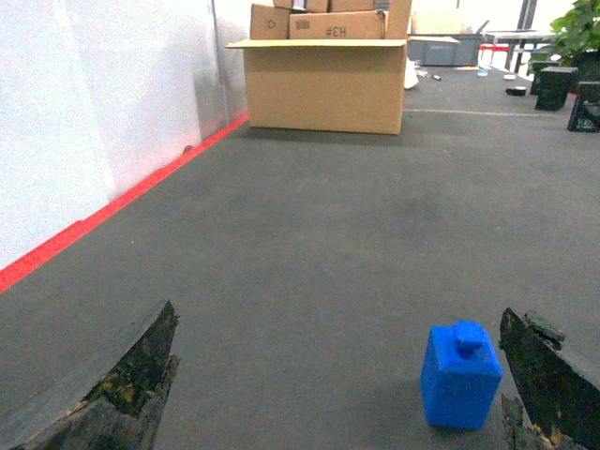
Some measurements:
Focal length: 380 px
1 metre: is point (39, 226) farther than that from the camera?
No
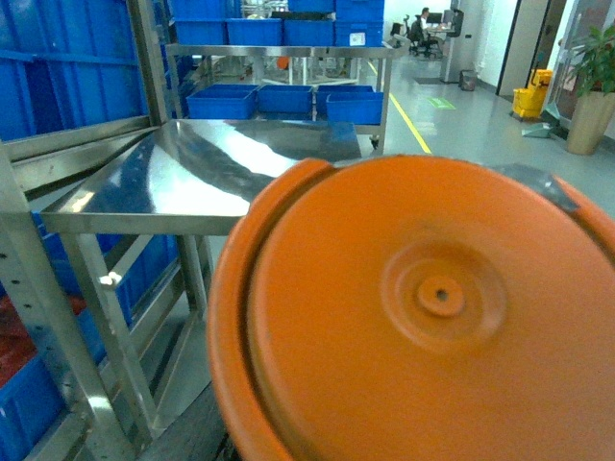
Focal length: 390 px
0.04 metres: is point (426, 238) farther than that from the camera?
Yes
